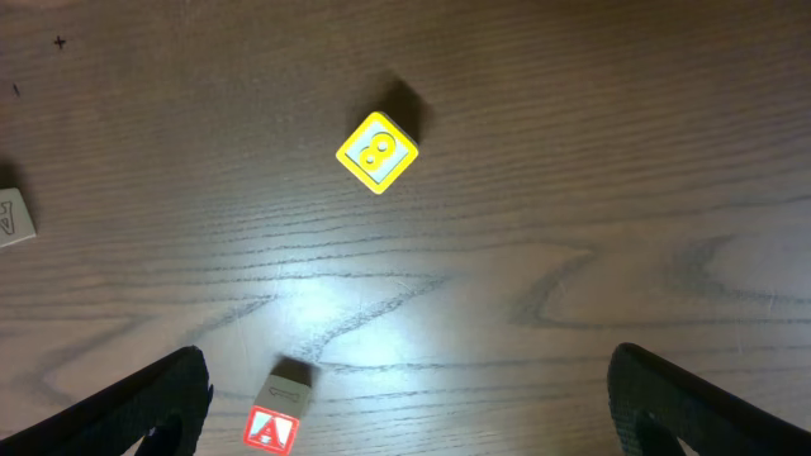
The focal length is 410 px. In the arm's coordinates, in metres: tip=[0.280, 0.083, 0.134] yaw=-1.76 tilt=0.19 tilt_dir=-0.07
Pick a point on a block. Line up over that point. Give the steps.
Block: pixel (20, 234)
Spot straight below the gripper: (408, 225)
Gap right in the image ≈ -0.226 m
Gap up in the image ≈ -0.007 m
Image right, in the arm's axes = (cos(yaw), sin(yaw)) = (cos(-1.76), sin(-1.76)) = (-0.188, -0.982)
Image up, in the arm's axes = (-sin(yaw), cos(yaw)) = (0.982, -0.188)
Move = gap right × image right + gap up × image up = -0.226 × (-0.188, -0.982) + (-0.007) × (0.982, -0.188) = (0.036, 0.223) m
Goal = tip + move = (0.280, 0.083) + (0.036, 0.223) = (0.316, 0.306) m
Length of the move = √(0.036² + 0.223²) = 0.226 m
Lined up already (within 0.02 m)? 0.226 ≥ 0.02, so no
